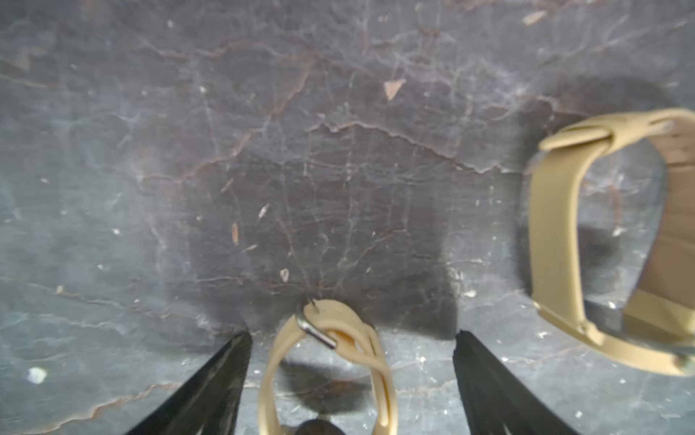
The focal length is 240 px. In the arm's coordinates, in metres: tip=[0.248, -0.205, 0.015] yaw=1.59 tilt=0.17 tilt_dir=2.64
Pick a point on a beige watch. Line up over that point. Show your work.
Beige watch: at (273, 361)
Where the gripper would land: (350, 339)
Error right in the picture: about -0.027 m
Error up in the picture: about 0.007 m (measured in the arm's xy plane; from this camera angle, the point appears below the landing spot)
Picture right, in the arm's axes = (cos(yaw), sin(yaw)) = (cos(1.59), sin(1.59)) = (-0.019, 1.000)
Picture up, in the arm's axes = (-sin(yaw), cos(yaw)) = (-1.000, -0.019)
Move = error right * picture right + error up * picture up = -0.027 * (-0.019, 1.000) + 0.007 * (-1.000, -0.019) = (-0.006, -0.027) m
Goal = tip + move = (0.248, -0.205) + (-0.006, -0.027) = (0.242, -0.232) m
Distance to move = sqrt((-0.006)^2 + (-0.027)^2) = 0.028 m
Lined up to begin with (within 0.02 m)? 0.028 >= 0.02, so no
